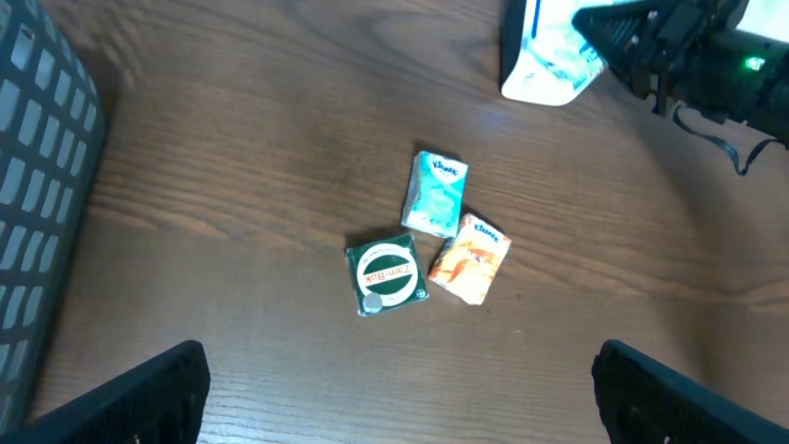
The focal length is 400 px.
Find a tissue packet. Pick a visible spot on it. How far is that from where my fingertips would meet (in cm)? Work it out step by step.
Where the fingertips would meet: pixel (394, 364), depth ≈ 9.5 cm
Tissue packet: pixel (434, 201), depth ≈ 37.5 cm
Forward = object depth − fingertip depth = 37.5 − 9.5 = 28.0 cm
Right of the fingertips ≈ 3.5 cm
Down from the fingertips ≈ -5.4 cm
Distance = √(forward² + right² + down²) = √(28.0² + 3.5² + (-5.4)²) = 28.7 cm
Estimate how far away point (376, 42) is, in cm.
43.1
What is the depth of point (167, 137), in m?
0.36
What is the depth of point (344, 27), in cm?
42.7
